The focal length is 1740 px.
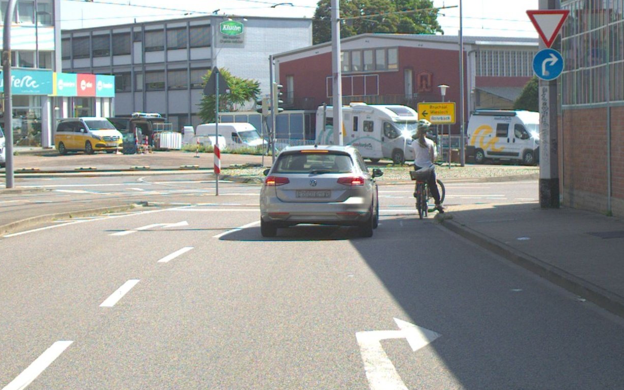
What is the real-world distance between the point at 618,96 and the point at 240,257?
955 centimetres

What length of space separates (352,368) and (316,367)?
25cm

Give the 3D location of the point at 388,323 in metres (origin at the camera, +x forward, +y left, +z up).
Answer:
(14.67, -0.65, -1.07)

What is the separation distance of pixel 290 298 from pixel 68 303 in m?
2.15

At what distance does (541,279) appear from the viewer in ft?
63.1

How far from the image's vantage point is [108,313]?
606 inches

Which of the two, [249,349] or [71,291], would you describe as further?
[71,291]

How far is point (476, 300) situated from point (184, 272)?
14.5 ft

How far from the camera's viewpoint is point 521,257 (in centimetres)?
2273

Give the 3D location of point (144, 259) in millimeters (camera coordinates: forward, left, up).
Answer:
(22479, 2171, -829)

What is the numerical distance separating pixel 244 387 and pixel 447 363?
5.82 ft

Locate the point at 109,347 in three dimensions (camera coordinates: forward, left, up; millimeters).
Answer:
(12853, 1494, -1123)

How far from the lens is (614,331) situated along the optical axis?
1408 centimetres

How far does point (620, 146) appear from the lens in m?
29.6

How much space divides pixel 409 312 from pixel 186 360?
3982 mm

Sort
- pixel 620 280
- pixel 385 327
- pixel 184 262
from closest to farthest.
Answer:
pixel 385 327 < pixel 620 280 < pixel 184 262

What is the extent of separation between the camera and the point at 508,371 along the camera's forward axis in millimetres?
11713

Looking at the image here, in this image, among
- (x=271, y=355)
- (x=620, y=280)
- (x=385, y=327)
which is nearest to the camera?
(x=271, y=355)

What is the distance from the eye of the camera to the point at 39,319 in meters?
14.9

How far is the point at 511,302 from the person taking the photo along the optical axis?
54.8 ft

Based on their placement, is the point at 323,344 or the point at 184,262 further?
the point at 184,262

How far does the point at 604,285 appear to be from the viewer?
17.2 m
